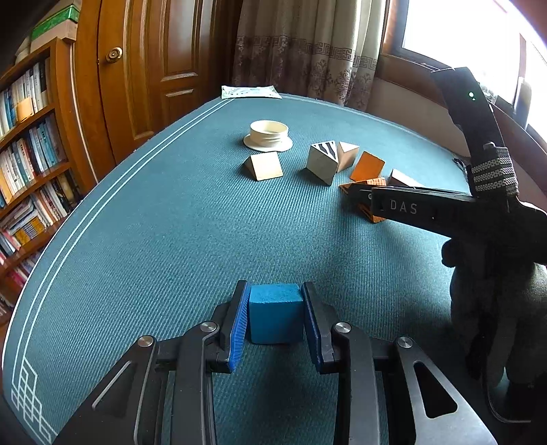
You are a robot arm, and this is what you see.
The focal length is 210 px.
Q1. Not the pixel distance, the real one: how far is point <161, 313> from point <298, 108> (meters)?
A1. ~0.439 meters.

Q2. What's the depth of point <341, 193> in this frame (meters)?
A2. ~0.206 meters.

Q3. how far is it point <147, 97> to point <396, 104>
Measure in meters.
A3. ~1.026 meters.

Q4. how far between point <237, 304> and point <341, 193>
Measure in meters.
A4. ~0.160 meters.

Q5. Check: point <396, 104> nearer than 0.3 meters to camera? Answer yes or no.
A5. No.

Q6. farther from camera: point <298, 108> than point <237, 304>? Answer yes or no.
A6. Yes.

